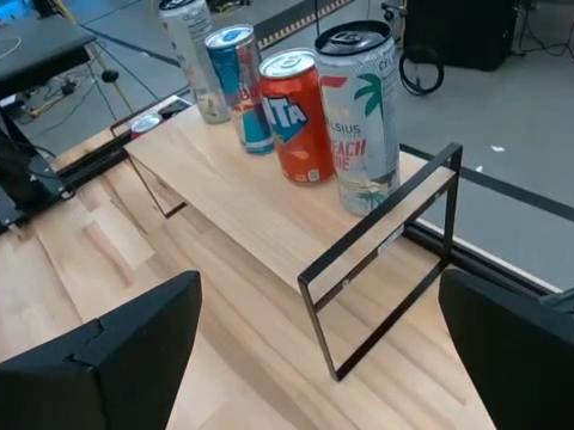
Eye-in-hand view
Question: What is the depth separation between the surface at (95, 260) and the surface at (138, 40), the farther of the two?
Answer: 3.58 m

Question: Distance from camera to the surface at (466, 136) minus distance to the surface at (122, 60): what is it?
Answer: -1.86 m

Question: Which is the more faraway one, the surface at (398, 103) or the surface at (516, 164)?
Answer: the surface at (398, 103)

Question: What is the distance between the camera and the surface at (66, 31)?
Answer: 1.13 m

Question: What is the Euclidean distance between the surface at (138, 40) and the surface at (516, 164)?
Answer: 3.99 m

